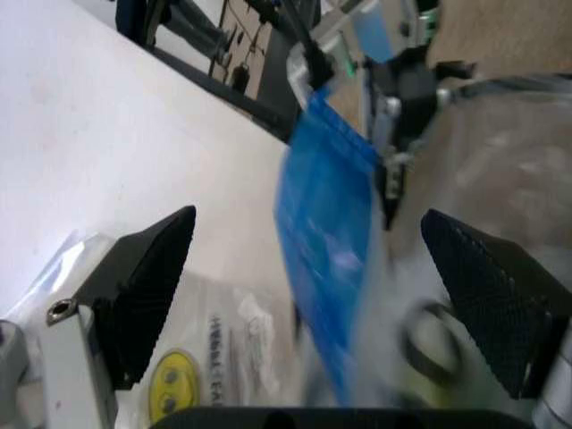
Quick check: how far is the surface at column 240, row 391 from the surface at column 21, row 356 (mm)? Best guess: 251 mm.
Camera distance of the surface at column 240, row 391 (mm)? Its depth is about 401 mm.
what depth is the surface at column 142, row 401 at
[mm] Somewhere near 348 mm.
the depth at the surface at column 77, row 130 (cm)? Roughly 47.3 cm from the viewpoint.
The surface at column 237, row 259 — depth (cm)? About 55.5 cm from the camera.
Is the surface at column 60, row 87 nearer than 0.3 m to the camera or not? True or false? false
